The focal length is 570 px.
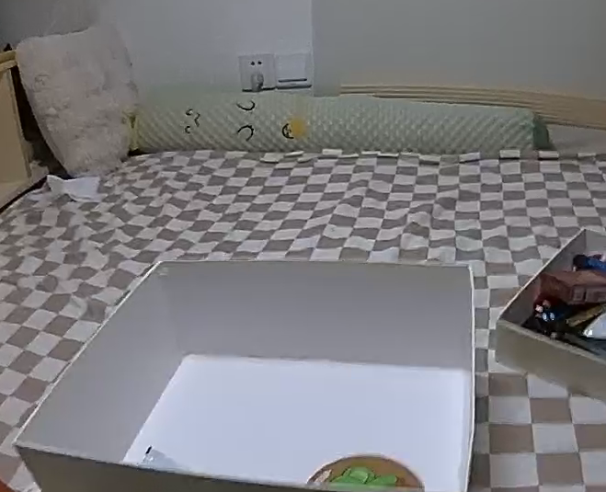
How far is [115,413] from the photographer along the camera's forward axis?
0.470 meters

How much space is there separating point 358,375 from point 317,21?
926 millimetres

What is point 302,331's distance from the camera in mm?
555

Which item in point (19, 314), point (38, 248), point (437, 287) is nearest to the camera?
point (437, 287)

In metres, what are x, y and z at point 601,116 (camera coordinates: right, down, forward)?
(0.663, -0.323, 1.152)

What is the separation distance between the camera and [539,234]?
30.45 inches

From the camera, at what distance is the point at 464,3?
1.124m

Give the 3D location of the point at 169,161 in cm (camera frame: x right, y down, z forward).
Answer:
(-28.6, -18.5, 118.7)

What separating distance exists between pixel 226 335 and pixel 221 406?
0.082 metres

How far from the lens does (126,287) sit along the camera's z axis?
74.8 centimetres

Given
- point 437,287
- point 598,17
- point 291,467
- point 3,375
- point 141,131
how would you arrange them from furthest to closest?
point 141,131 → point 598,17 → point 3,375 → point 437,287 → point 291,467

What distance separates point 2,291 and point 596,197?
96.3 centimetres

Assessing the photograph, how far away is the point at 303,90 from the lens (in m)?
1.293

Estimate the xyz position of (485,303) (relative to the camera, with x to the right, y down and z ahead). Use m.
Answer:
(0.210, 0.063, 0.629)

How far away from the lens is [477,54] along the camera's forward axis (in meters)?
1.170

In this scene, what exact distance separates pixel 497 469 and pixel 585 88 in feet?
3.371

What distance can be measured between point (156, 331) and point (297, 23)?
90.1 cm

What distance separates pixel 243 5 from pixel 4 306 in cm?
84.6

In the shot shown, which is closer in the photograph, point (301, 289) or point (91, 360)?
point (91, 360)

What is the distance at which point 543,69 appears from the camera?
1.149 metres

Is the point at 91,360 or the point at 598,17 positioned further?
the point at 598,17

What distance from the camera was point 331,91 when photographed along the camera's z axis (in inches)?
50.42

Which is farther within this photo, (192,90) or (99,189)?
(192,90)
